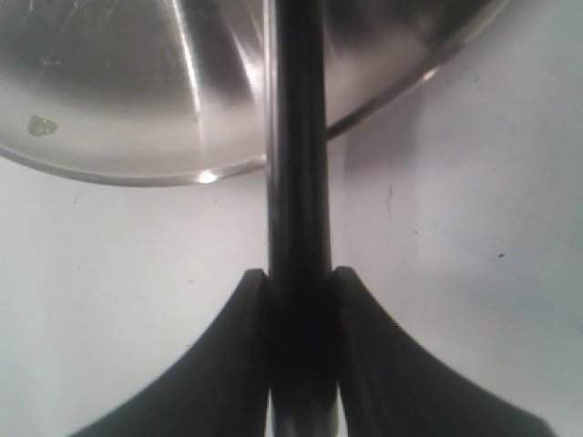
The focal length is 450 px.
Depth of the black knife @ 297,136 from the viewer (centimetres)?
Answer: Around 10 centimetres
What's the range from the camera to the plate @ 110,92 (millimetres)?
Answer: Around 144 millimetres
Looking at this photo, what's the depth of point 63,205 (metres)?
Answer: Around 0.17 metres
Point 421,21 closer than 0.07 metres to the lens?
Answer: No
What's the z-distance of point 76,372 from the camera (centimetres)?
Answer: Around 18 centimetres
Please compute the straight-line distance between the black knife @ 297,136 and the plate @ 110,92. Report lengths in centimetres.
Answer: Around 8 centimetres
